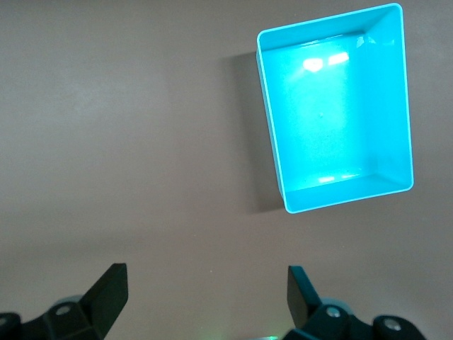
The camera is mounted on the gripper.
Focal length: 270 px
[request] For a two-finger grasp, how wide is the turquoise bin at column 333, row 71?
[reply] 24.7 centimeters.
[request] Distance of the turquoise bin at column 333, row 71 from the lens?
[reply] 56.0 centimeters.
